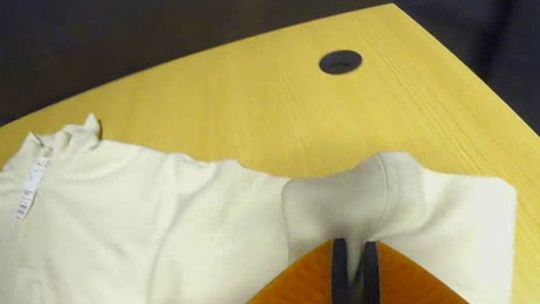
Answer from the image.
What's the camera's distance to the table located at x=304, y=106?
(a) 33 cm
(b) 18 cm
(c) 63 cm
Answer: (a)
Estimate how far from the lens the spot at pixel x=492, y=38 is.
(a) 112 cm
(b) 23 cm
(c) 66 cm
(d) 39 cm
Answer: (d)
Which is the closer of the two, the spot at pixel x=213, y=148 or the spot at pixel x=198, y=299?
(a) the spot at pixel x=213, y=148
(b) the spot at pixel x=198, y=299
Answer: (b)
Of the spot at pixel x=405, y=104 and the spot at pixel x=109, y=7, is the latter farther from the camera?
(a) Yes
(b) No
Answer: (a)
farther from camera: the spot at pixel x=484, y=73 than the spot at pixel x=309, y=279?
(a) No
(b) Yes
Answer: (b)
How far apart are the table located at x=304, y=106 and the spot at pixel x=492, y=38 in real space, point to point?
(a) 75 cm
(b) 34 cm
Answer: (b)
